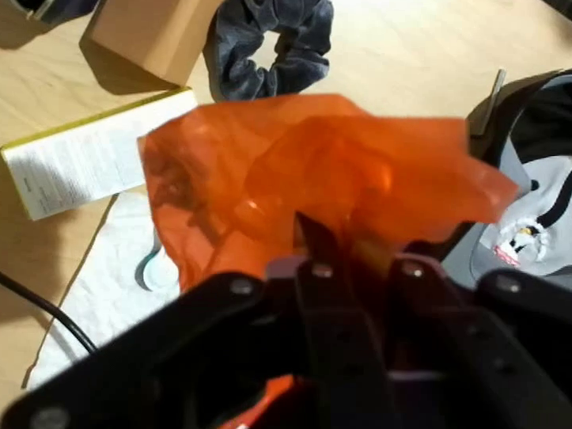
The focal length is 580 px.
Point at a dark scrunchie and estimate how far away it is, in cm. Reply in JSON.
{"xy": [277, 4], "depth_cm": 39.5}
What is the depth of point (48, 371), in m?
0.45
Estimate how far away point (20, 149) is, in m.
0.38
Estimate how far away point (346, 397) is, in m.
0.08
